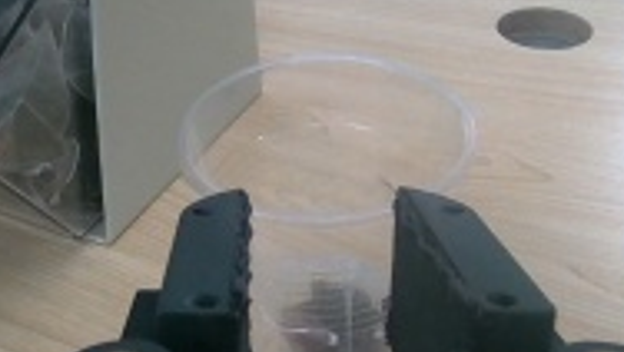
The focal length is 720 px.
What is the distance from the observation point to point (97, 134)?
0.269 metres

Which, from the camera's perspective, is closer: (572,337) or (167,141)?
(572,337)

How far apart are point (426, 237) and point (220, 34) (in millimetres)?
240

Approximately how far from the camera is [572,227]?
0.922 ft

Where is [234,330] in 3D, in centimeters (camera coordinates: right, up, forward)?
(-0.8, -1.6, 7.6)

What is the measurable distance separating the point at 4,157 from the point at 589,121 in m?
0.250

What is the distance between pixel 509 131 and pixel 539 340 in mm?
268

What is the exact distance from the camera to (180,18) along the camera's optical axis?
0.286 metres

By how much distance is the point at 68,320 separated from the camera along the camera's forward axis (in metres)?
0.250

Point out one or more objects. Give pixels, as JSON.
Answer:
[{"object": "clear plastic cup", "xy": [326, 144]}]

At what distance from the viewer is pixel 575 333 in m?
0.240

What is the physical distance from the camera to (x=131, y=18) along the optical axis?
257 millimetres

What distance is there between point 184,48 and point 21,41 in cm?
8.2

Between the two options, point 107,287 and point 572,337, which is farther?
point 107,287

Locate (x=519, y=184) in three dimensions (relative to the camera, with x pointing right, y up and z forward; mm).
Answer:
(84, -4, 303)

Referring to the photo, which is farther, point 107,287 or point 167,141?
point 167,141

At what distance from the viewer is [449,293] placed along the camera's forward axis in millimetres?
82

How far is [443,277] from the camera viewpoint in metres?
0.084
